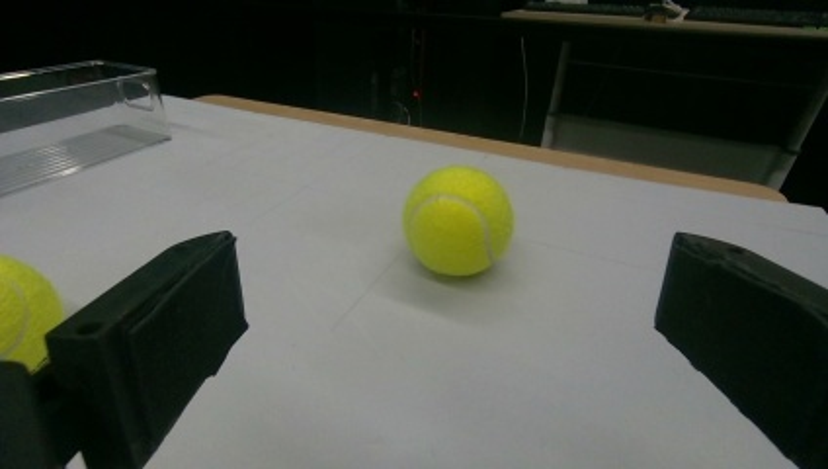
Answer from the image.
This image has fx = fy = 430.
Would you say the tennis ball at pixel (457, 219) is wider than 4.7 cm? yes
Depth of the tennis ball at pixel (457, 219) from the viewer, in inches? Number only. 9.1
